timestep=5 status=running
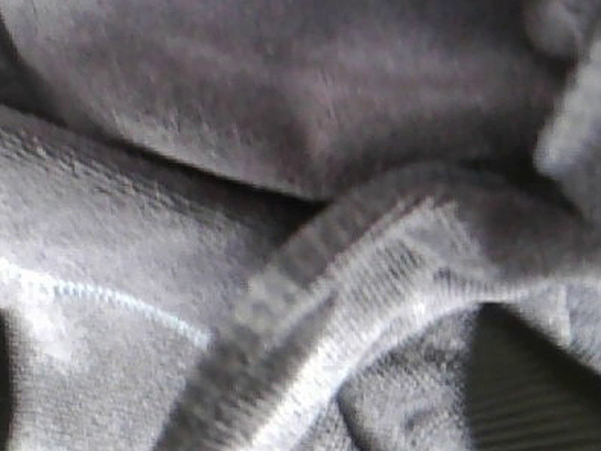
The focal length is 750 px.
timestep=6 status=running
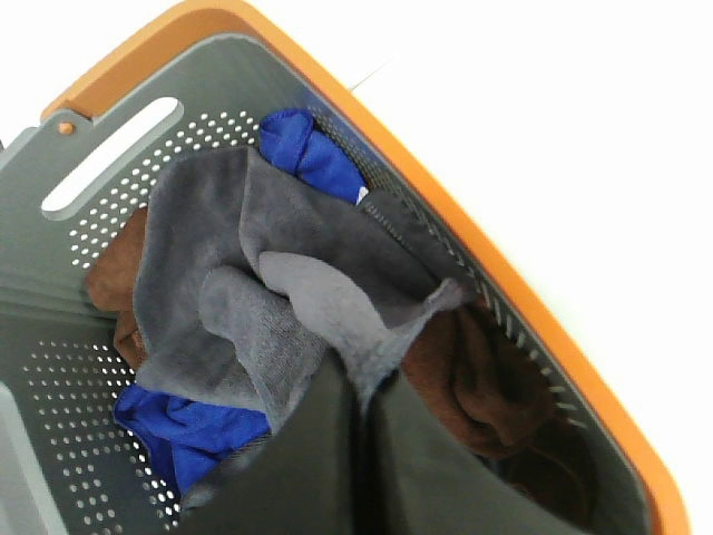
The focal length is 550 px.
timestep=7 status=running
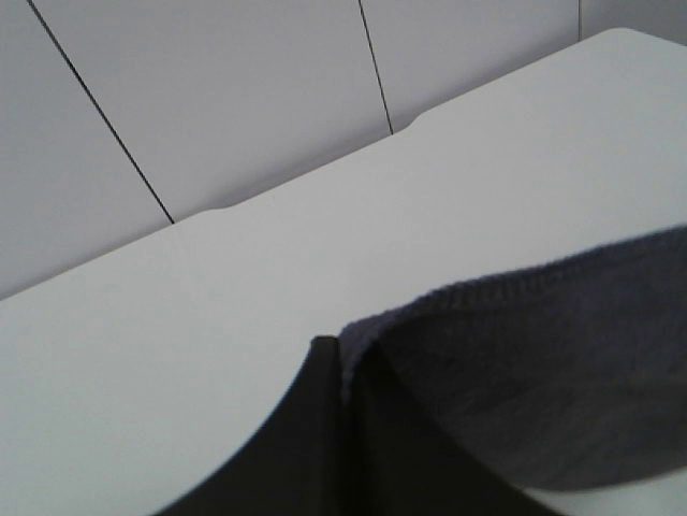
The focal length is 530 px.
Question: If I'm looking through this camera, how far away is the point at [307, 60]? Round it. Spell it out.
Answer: Thirty-two inches.

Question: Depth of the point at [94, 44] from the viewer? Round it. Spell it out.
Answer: Twenty-seven inches.

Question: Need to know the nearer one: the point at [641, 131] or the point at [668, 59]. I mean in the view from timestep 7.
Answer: The point at [641, 131].

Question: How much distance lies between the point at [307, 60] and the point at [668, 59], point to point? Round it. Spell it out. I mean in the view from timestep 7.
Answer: Twenty-two inches.

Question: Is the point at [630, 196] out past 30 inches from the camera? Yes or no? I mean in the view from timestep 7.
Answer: No.

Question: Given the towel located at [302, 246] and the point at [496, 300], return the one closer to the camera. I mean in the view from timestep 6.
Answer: The point at [496, 300].

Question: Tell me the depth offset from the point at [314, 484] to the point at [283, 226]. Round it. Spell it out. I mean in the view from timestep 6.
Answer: Twelve inches.

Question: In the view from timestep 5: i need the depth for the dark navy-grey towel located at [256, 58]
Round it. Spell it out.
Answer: Six inches.

